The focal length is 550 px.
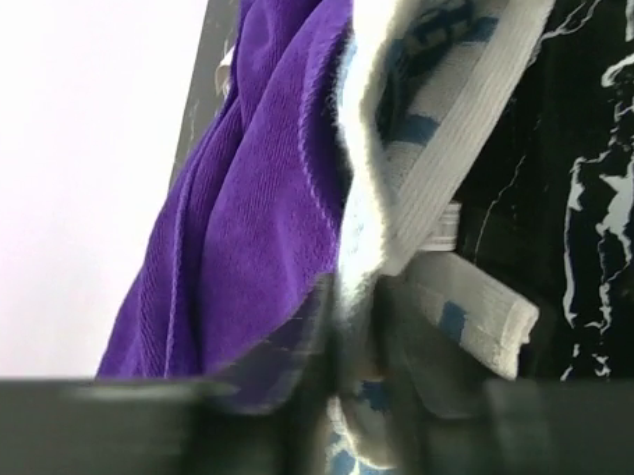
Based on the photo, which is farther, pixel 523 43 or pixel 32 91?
pixel 32 91

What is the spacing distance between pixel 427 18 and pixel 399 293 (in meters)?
0.067

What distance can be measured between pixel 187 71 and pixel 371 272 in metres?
0.339

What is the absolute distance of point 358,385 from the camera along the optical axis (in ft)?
0.412

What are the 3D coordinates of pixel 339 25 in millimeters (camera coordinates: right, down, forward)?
(6, -59, 149)

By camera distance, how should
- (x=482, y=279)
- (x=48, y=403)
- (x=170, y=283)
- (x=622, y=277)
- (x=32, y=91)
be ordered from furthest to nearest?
(x=32, y=91)
(x=170, y=283)
(x=482, y=279)
(x=622, y=277)
(x=48, y=403)

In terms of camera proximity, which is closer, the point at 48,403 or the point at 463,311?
the point at 48,403

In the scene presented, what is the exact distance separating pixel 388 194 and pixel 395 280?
0.78 inches

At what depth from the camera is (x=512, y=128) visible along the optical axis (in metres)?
0.159

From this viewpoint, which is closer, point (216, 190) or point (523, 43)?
point (523, 43)

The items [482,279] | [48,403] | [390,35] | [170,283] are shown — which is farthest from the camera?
[170,283]

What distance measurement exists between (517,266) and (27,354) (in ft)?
1.361

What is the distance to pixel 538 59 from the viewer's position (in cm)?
15.4

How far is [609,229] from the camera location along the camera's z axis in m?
0.132

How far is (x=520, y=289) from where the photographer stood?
0.152 m

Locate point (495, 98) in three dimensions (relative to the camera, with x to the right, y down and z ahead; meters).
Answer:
(0.045, -0.035, 0.132)

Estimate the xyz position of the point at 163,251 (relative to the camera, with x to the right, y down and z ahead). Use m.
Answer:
(-0.063, 0.006, 0.231)

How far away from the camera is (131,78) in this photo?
418mm

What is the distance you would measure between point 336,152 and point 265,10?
115 mm

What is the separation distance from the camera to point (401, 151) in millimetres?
128

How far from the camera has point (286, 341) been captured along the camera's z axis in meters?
0.098

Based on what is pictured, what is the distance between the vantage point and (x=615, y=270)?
12.9 centimetres

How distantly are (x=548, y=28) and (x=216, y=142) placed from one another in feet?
0.469
